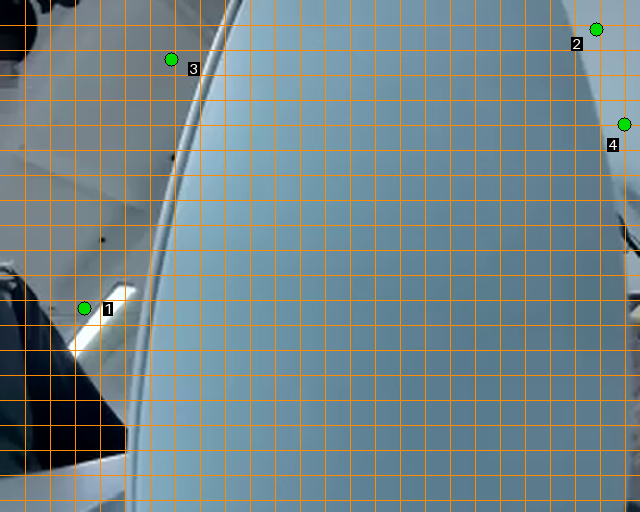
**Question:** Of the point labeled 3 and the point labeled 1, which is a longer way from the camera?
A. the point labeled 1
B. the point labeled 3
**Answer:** A

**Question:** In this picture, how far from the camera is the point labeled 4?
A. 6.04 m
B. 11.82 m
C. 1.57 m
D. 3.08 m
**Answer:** C

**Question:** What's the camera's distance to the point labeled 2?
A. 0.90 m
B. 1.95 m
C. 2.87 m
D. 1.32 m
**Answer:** D

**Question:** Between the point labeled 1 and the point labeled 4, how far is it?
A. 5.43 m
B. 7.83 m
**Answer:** A

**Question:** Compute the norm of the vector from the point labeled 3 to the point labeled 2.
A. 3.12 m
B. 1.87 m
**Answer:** A

